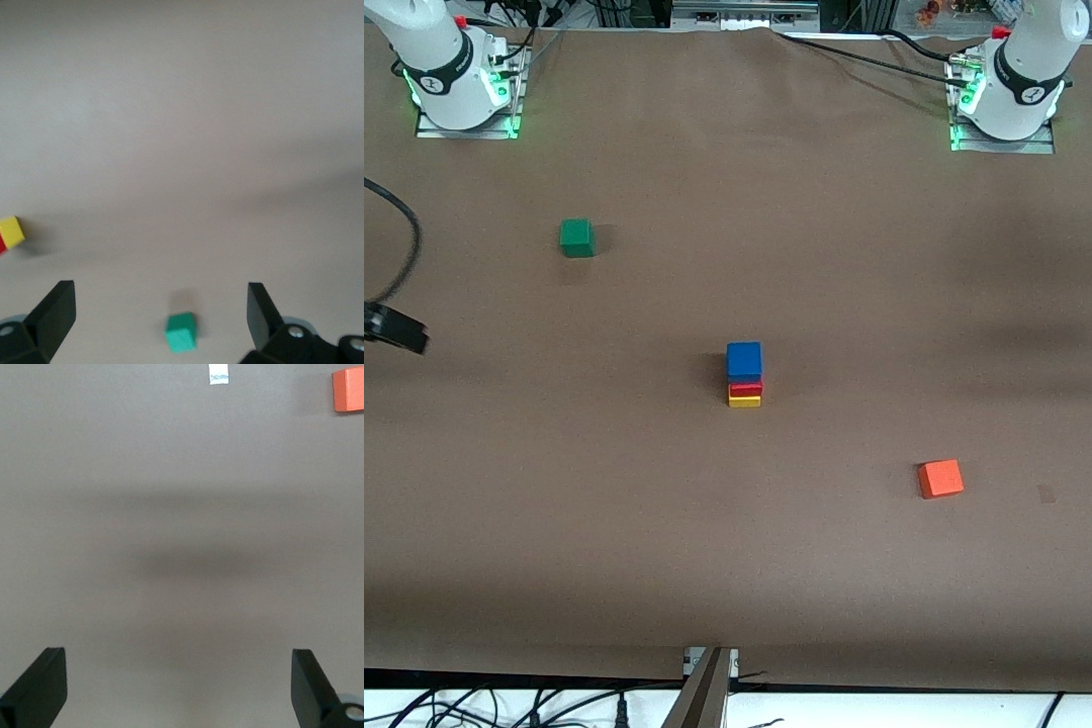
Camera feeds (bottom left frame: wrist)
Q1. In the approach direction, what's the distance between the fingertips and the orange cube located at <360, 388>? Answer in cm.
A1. 30.3 centimeters

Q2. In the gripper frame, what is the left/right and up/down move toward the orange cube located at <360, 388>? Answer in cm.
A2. right 19.4 centimeters and up 18.3 centimeters

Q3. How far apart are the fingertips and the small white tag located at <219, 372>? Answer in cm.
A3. 40.3 centimeters

